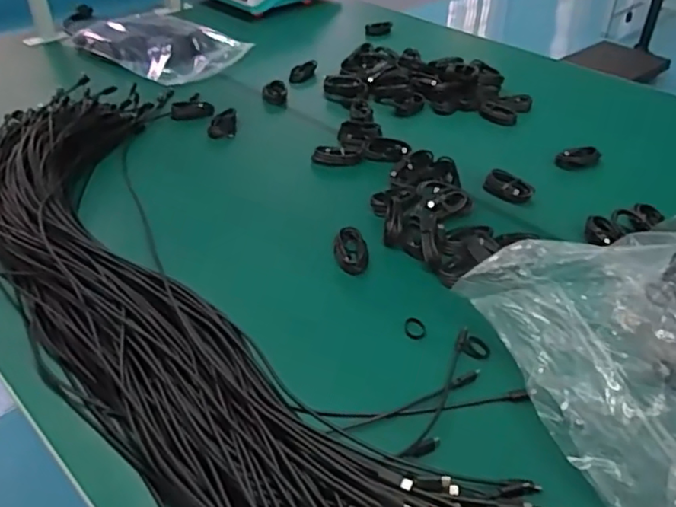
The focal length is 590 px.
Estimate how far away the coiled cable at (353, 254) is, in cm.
76.1
